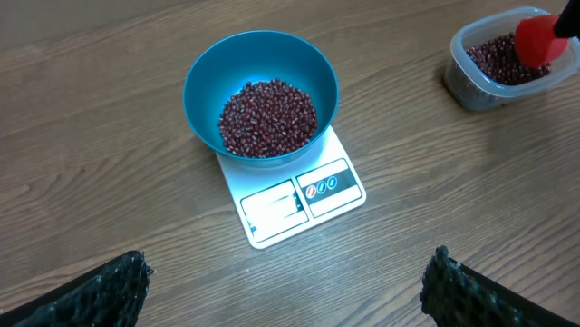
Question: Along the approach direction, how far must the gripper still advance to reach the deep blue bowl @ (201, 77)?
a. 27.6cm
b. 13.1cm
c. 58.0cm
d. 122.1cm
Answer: a

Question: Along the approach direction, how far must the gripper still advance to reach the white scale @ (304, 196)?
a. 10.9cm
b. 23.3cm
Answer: b

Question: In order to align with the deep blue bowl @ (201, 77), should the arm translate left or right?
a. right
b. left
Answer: b

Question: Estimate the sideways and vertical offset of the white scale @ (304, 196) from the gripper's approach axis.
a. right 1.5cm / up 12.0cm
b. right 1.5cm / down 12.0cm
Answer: b

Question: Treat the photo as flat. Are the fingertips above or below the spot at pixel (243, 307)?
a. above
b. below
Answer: a

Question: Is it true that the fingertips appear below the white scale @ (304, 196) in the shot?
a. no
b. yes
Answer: b

